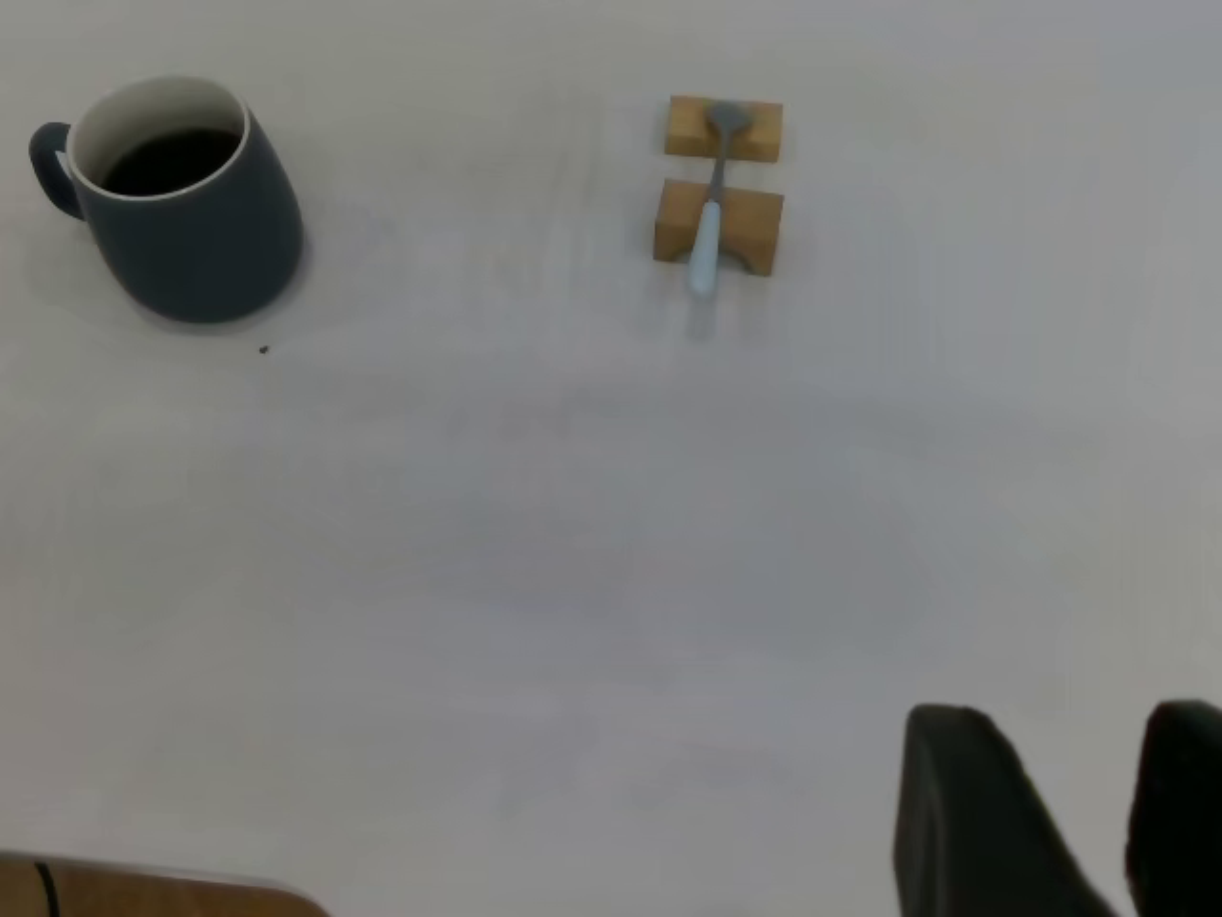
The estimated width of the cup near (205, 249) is 3.4 inches.
